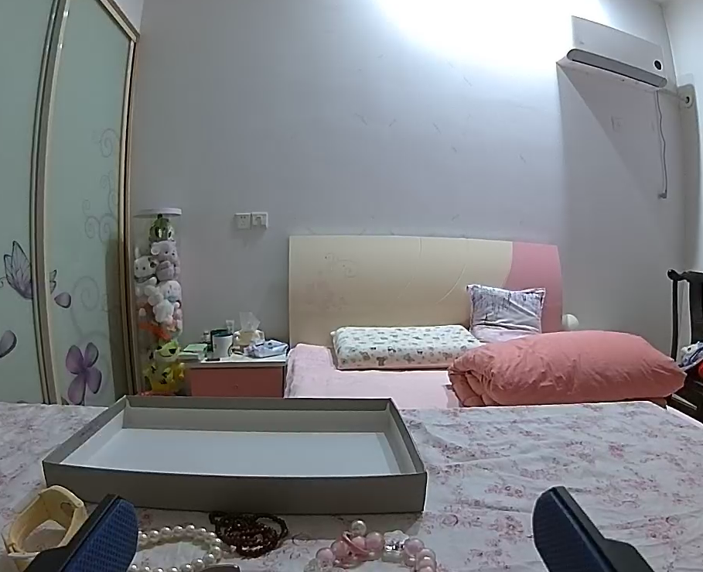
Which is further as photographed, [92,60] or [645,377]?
[92,60]

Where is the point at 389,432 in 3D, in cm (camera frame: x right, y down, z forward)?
(4.3, 16.0, 51.0)

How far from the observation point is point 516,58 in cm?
252.8

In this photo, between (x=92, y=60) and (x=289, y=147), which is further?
(x=289, y=147)

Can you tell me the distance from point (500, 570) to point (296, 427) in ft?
1.025

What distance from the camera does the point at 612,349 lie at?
53.16 inches

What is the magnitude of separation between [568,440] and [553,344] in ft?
3.313

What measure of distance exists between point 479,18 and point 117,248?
96.26 inches

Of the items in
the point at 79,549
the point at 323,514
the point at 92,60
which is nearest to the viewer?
the point at 79,549

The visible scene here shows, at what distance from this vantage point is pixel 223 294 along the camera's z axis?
2.434 metres

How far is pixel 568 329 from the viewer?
8.101ft

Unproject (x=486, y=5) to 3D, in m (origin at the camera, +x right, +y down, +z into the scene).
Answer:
(0.820, -1.751, 2.499)

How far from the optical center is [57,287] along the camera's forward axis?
1627 millimetres

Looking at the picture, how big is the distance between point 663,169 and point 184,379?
125.72 inches

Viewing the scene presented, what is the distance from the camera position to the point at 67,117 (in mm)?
1662

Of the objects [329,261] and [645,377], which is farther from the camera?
[329,261]

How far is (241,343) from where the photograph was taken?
7.424ft

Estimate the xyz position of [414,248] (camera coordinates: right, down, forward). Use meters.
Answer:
(0.321, -0.194, 2.451)

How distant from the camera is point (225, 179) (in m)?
2.418

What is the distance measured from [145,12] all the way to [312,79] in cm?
113.4

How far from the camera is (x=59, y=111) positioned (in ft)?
5.197

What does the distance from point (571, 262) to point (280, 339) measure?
67.48 inches

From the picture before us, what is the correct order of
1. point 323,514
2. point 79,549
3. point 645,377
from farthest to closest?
point 645,377
point 323,514
point 79,549
